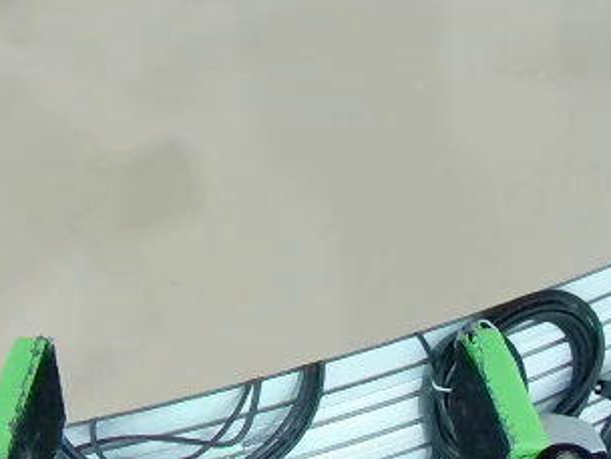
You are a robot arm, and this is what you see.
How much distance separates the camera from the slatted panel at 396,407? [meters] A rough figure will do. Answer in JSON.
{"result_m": 0.62}
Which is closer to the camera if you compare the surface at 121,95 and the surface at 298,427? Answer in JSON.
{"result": "surface at 121,95"}
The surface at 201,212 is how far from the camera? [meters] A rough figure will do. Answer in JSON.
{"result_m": 0.37}
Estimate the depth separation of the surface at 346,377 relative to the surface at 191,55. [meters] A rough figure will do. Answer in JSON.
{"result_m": 0.25}
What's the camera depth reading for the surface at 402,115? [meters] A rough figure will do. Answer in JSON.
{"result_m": 0.38}
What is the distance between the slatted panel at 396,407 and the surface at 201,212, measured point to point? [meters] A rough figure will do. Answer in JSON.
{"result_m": 0.33}
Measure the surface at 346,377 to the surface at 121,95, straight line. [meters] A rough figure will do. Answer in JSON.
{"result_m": 0.34}
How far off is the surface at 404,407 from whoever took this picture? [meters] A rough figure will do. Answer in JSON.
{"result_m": 0.62}
